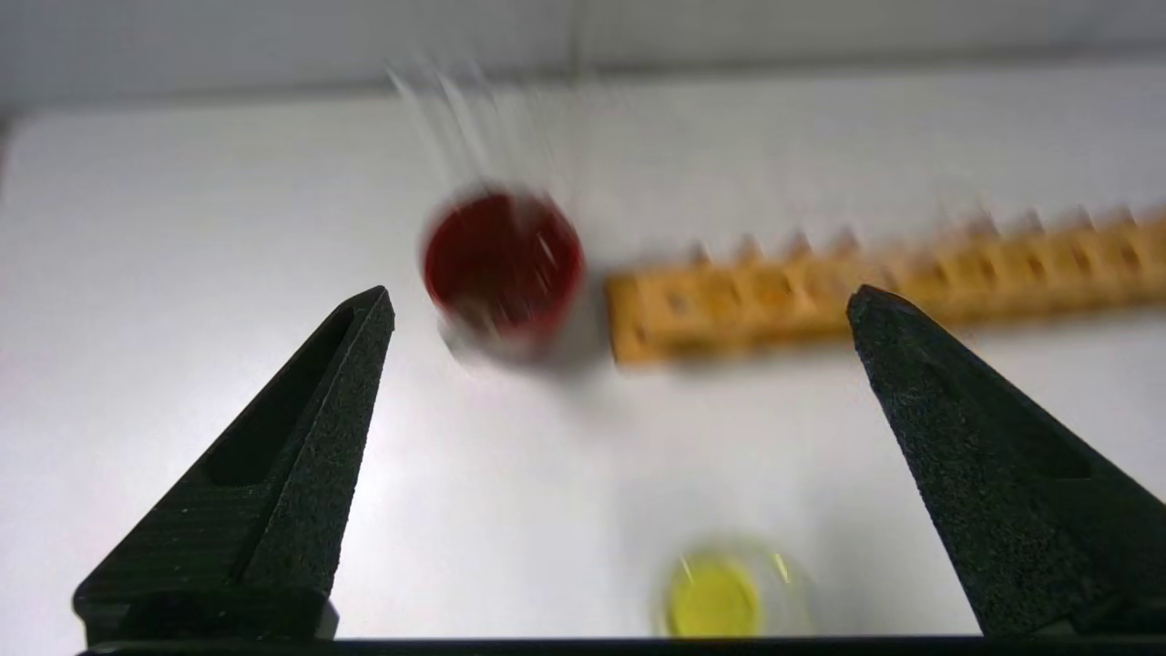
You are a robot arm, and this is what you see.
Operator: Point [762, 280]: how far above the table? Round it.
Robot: 9 centimeters.
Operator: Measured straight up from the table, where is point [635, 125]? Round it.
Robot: 0 centimeters.
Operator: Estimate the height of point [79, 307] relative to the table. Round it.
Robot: 0 centimeters.
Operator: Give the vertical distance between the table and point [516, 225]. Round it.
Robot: 7 centimeters.
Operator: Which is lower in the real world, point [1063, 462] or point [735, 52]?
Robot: Point [735, 52].
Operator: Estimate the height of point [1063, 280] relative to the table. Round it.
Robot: 9 centimeters.
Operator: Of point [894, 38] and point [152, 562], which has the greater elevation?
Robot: Point [152, 562].
